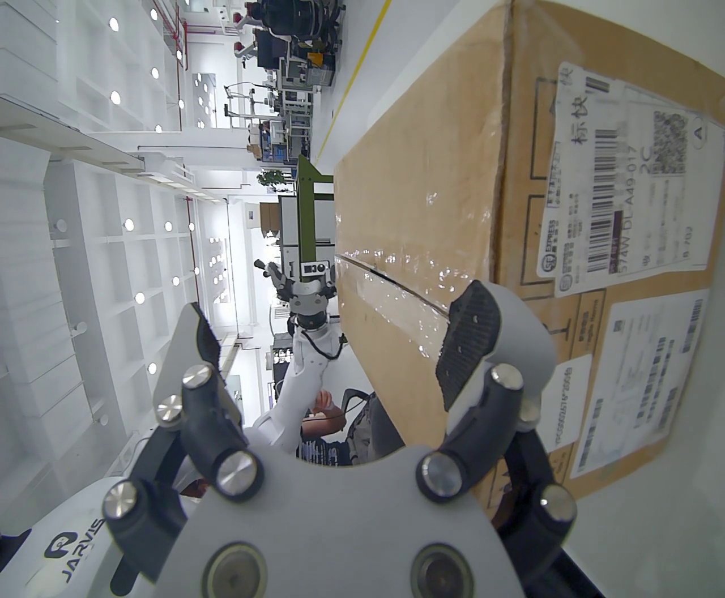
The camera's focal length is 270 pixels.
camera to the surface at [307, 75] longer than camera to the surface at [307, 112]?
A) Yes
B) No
B
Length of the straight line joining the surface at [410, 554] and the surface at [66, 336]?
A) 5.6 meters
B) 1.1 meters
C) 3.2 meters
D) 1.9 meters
A
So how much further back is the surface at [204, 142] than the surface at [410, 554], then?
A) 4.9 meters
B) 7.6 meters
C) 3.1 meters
A
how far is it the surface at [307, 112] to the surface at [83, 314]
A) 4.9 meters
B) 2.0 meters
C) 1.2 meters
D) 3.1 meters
A
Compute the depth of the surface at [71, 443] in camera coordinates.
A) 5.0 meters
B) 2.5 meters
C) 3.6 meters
C
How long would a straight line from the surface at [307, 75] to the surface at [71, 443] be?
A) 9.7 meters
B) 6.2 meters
B
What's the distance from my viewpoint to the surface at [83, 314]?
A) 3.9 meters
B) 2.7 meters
A
